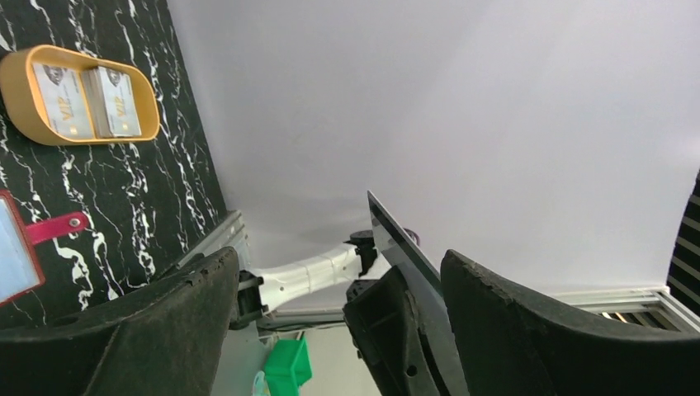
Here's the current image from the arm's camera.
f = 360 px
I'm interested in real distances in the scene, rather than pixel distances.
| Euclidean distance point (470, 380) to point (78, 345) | 10 centimeters |
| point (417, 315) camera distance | 23 centimeters |
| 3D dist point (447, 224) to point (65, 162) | 67 centimeters |
